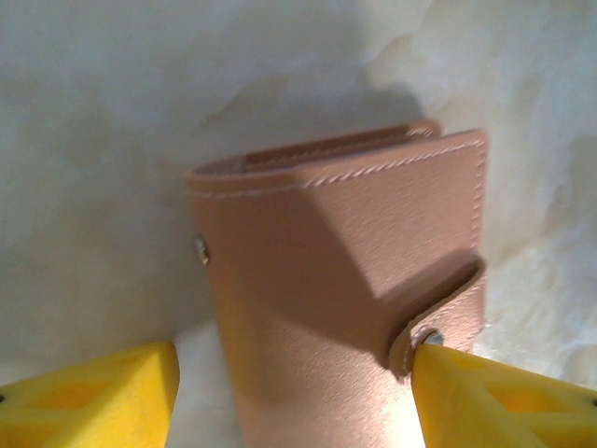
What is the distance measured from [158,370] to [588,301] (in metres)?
0.187

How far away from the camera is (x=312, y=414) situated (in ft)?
0.292

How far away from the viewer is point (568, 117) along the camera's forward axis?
12.6 centimetres

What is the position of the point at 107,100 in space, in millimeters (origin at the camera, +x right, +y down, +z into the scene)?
(-38, -26, 74)

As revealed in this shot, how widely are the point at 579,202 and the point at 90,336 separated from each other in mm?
175

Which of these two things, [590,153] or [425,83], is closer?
[425,83]

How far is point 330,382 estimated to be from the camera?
0.086m

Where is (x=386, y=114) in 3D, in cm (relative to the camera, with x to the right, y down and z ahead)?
(2.6, -3.1, 9.9)

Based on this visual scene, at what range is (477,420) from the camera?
0.206 ft

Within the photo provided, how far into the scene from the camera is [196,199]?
0.229 ft

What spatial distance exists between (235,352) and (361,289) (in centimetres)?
3.2

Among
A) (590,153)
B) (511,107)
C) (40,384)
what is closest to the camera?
(40,384)

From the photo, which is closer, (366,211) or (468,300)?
(366,211)

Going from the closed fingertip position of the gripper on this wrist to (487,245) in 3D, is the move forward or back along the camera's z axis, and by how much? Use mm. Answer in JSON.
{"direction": "forward", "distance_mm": 36}

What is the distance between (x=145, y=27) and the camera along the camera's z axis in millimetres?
73

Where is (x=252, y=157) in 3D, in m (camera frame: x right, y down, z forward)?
(-0.010, -0.017, 0.088)

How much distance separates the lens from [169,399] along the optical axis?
8.8 centimetres

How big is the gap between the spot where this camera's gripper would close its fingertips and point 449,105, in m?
0.084

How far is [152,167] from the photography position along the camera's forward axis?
3.20 inches

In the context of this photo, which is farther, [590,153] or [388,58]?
[590,153]

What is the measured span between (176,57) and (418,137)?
0.066 metres

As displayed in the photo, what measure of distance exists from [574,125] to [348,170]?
11.0cm

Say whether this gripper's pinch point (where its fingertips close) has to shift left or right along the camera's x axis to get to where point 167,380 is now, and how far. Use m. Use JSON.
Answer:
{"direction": "left", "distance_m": 0.030}

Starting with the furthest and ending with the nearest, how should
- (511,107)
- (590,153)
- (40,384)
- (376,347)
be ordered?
(590,153)
(511,107)
(376,347)
(40,384)

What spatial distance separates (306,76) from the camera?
0.088 m

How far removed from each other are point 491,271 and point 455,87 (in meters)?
0.069

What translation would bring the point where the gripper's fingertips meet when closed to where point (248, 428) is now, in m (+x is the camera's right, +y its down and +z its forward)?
(-0.012, 0.019, 0.002)
